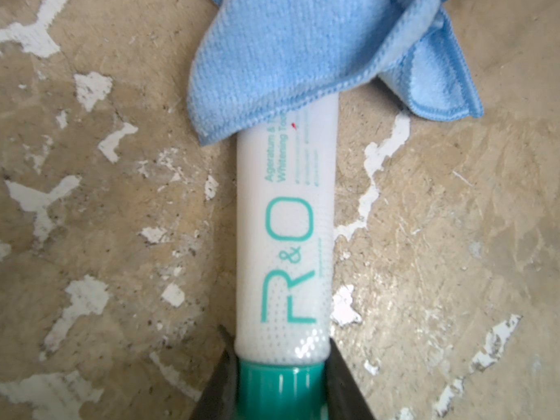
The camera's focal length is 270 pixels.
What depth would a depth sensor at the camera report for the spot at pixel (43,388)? 3.5 inches
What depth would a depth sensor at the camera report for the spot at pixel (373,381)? 4.3 inches
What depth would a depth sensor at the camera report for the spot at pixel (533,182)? 5.8 inches
